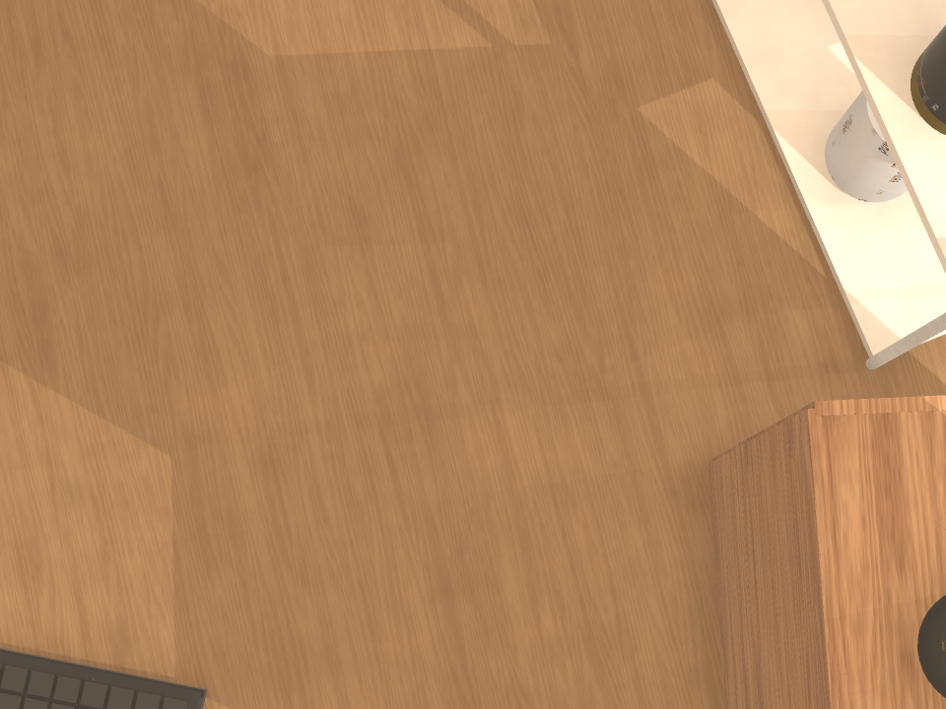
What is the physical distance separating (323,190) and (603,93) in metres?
0.22

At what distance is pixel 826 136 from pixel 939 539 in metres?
0.45

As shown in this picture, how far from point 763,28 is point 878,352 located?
0.843ft

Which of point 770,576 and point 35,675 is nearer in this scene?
point 770,576

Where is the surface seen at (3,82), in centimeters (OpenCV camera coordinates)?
(-35.2, -20.4, 119.1)

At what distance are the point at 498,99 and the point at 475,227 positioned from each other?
0.10 meters

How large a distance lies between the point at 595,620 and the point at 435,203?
0.33 m

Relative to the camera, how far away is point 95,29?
3.929 feet

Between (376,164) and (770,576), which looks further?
(376,164)

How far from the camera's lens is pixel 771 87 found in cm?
118.1

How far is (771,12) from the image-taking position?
1.19 m

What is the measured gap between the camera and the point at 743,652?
1.04m

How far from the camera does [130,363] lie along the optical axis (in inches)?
45.64

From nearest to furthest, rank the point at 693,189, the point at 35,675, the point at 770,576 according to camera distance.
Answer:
the point at 770,576, the point at 35,675, the point at 693,189

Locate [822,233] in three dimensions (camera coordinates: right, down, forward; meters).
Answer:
(0.256, -0.088, 1.164)

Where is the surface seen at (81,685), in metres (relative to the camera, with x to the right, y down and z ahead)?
(-0.274, 0.232, 1.111)

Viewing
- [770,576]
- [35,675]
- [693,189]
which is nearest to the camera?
[770,576]

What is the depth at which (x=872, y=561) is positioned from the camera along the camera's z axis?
0.80 meters

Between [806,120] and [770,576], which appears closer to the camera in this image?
[770,576]

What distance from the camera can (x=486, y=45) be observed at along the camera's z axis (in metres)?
1.20

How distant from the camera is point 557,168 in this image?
1182 millimetres

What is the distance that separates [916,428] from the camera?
2.663 feet

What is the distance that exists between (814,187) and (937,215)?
0.23m
